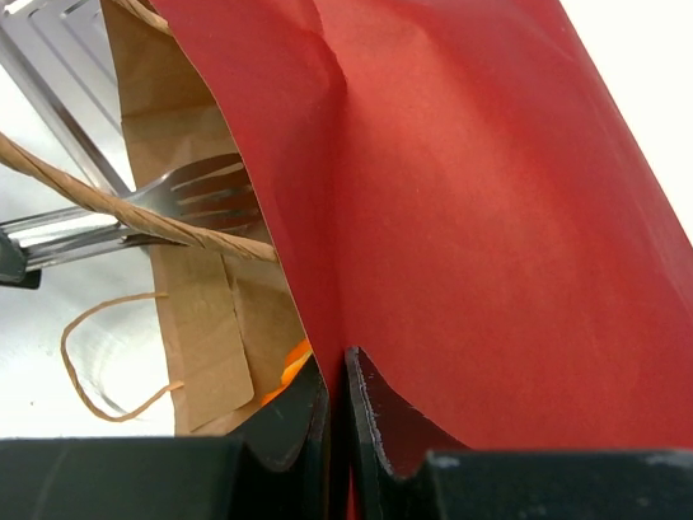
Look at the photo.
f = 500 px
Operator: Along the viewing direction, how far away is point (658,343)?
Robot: Around 11.0 inches
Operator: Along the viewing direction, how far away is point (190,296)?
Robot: Around 14.0 inches
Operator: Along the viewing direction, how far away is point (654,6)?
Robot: Around 17.2 inches
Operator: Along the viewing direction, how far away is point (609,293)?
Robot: Around 11.3 inches
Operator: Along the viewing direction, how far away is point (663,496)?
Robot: Around 1.3 inches
